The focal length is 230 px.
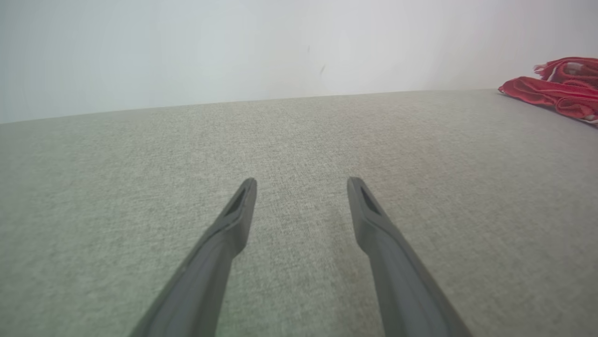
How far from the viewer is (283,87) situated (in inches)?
17.83

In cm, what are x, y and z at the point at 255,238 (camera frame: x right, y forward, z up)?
(-2.1, 10.9, -2.9)

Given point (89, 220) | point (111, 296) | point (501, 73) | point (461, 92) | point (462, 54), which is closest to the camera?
point (111, 296)

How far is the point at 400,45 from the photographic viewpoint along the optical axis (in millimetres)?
478

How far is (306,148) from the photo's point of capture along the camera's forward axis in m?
0.173

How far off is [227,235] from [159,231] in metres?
0.054

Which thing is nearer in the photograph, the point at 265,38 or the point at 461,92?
the point at 461,92

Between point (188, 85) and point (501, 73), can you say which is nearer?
point (188, 85)

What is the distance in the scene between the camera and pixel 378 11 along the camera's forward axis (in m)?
0.425

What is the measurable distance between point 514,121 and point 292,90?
1.167 feet

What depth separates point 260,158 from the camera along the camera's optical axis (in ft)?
0.521

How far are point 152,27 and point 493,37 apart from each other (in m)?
0.750

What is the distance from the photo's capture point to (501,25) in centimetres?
52.4

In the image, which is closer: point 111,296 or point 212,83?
point 111,296

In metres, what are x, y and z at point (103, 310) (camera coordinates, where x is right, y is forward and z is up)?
(-0.074, 0.081, -0.050)

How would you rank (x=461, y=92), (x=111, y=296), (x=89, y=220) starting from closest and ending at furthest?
(x=111, y=296) → (x=89, y=220) → (x=461, y=92)

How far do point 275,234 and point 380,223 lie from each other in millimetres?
52

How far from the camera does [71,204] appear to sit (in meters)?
0.119

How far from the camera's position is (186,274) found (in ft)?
0.198

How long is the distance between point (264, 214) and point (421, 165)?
0.118 metres

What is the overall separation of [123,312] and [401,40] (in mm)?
593

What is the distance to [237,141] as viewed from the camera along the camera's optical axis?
17.8 centimetres

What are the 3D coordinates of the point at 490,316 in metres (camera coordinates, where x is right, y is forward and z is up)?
(0.078, 0.087, -0.056)
